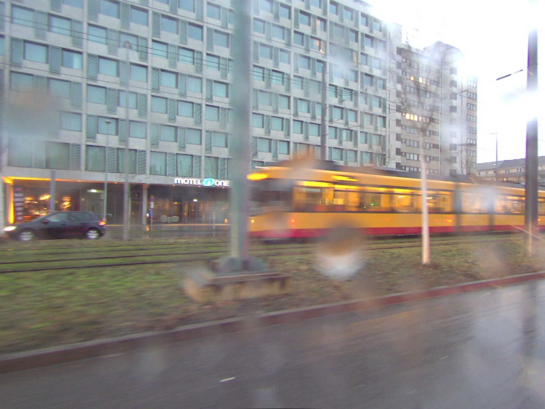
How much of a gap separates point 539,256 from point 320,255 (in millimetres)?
6490

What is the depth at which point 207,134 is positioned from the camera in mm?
38340

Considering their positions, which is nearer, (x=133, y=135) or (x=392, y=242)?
(x=392, y=242)

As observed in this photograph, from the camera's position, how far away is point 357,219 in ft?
49.5

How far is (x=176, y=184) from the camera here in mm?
38688

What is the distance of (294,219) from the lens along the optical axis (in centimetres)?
1358

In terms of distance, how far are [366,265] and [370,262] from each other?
635mm

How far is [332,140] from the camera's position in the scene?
153 feet

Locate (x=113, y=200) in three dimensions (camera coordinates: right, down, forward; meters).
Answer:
(-16.59, -0.42, 35.62)

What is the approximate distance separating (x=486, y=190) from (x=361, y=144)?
30.1 metres

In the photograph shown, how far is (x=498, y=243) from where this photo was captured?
42.7ft

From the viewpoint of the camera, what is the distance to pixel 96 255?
9.23 meters

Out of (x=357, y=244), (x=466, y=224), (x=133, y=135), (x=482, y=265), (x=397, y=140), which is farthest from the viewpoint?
(x=397, y=140)

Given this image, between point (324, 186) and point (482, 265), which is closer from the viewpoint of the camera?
point (482, 265)

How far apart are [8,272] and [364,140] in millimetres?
48202

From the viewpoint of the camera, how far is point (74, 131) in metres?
32.2

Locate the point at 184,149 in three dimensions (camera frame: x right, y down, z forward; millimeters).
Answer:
(-9560, -5812, 37081)

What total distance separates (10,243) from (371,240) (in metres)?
13.8

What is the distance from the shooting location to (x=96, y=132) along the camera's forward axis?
33.0 meters

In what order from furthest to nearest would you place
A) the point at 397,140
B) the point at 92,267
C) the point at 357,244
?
the point at 397,140, the point at 357,244, the point at 92,267

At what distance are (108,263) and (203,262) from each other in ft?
7.09

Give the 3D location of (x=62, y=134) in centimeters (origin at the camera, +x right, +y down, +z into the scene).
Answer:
(-1938, -626, 3177)

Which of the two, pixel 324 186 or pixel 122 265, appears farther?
pixel 324 186
